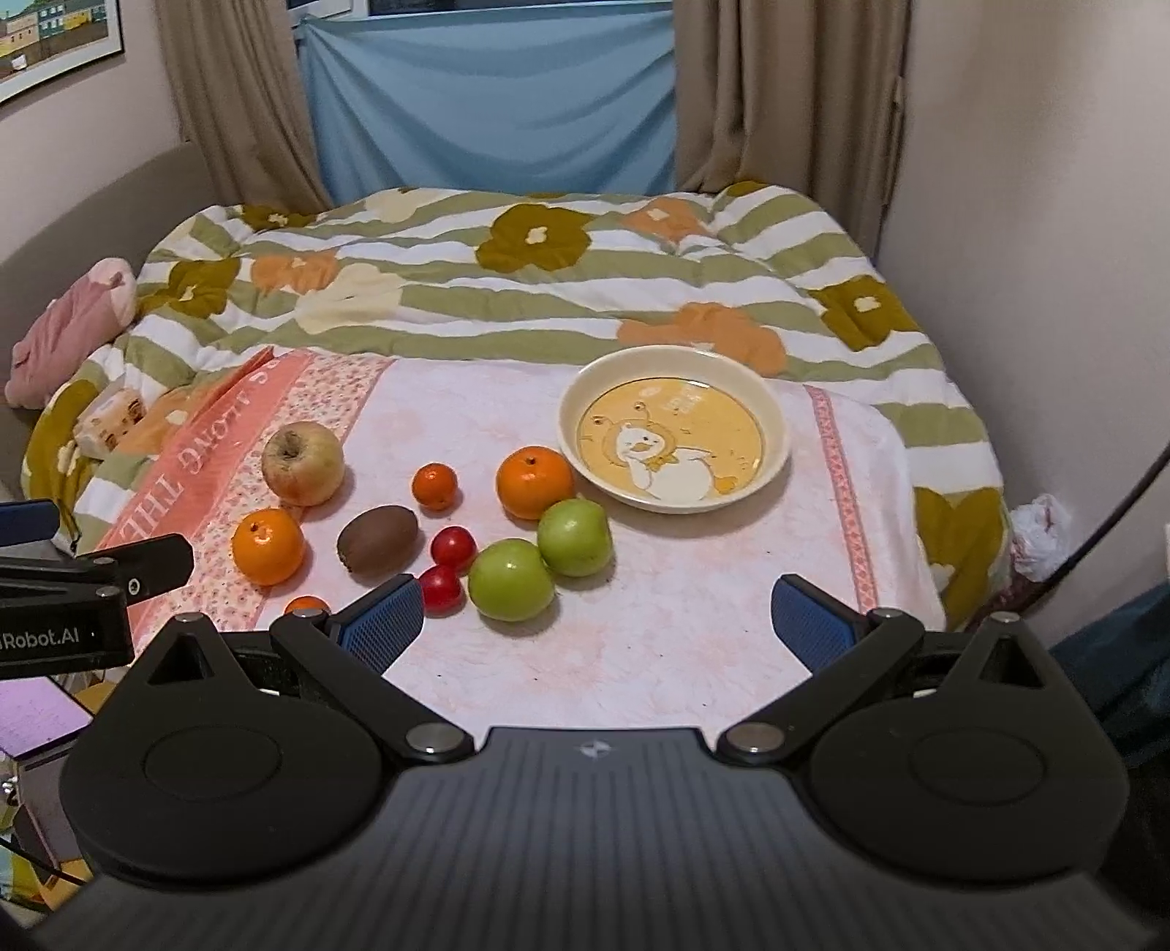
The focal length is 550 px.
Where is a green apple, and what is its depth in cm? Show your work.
Location: (510, 582)
Edges: (490, 545), (526, 620)
Span in pixels = √((526 - 490)² + (620 - 545)²) = 83 px
Actual span ≈ 5.4 cm
Distance from the camera = focal length × actual span / span in pixels = 550 × 5.4 / 83 = 35.8 cm
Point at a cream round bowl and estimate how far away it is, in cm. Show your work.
Location: (631, 364)
Edges: (558, 429), (788, 429)
Span in pixels = 788 - 558 = 230 px
Actual span ≈ 19.5 cm
Distance from the camera = focal length × actual span / span in pixels = 550 × 19.5 / 230 = 46.6 cm
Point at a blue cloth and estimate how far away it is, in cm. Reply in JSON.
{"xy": [518, 100], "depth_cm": 136.5}
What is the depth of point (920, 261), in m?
1.173
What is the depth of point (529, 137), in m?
1.446
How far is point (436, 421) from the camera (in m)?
0.503
